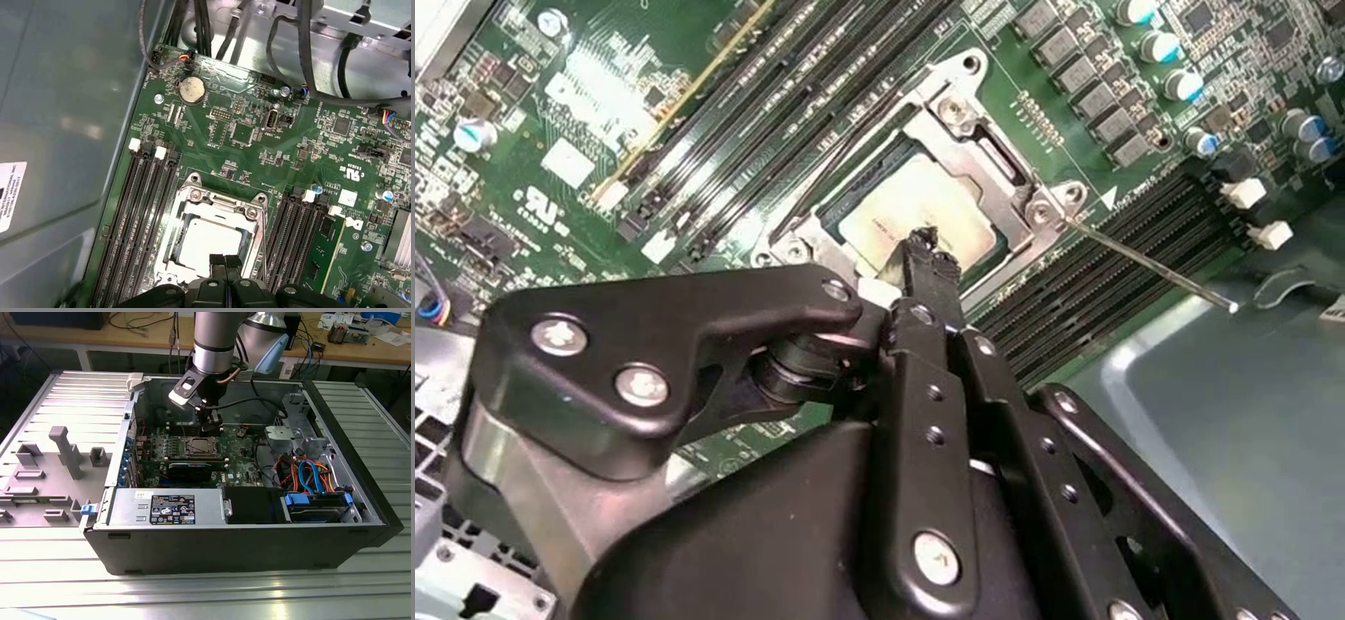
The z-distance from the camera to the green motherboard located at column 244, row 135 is 204 mm.
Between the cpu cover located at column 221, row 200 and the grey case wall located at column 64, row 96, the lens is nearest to the grey case wall.
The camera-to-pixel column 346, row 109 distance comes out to 202 mm.
